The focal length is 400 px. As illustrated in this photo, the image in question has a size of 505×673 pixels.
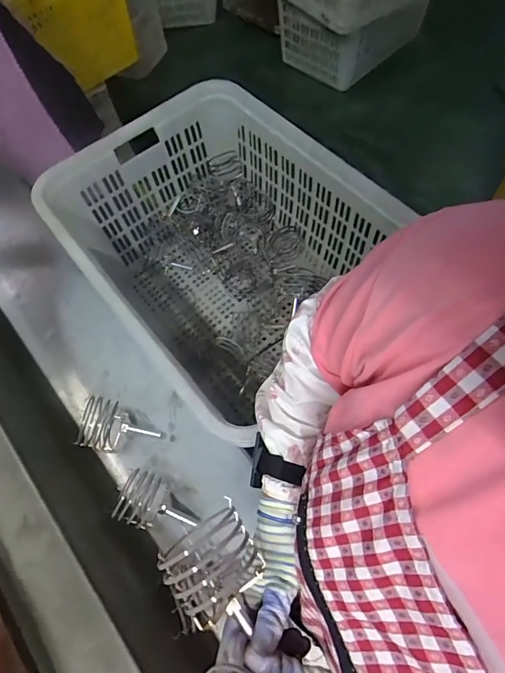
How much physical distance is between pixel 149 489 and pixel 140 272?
0.735 m

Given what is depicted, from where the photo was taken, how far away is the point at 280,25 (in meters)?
1.660

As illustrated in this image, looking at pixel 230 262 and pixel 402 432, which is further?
pixel 230 262

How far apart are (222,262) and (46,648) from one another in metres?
0.979

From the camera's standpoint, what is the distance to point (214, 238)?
1.230m

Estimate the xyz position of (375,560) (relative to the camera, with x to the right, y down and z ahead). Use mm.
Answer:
(79, 145, 257)

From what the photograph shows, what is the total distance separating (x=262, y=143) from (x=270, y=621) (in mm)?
969

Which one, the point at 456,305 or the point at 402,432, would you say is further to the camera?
the point at 402,432

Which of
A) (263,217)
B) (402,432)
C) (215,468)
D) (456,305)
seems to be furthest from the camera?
(263,217)

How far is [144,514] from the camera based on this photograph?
717 mm

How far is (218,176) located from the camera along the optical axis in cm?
115.7

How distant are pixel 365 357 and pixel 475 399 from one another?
8.5 centimetres

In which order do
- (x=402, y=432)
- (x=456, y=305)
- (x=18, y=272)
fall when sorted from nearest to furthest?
(x=456, y=305)
(x=402, y=432)
(x=18, y=272)

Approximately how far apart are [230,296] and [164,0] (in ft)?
5.379

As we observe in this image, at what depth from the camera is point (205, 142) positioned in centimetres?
108.7

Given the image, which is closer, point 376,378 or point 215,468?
point 376,378

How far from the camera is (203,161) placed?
1134 mm

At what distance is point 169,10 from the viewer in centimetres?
192.3

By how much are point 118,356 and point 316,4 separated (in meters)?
1.350

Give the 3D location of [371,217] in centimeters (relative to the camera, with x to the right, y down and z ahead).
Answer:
(24.8, -24.8, 83.2)

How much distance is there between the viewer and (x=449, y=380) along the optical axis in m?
0.220

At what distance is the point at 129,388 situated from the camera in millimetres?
845

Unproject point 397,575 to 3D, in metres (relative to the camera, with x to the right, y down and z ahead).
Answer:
(0.090, 0.149, 0.249)
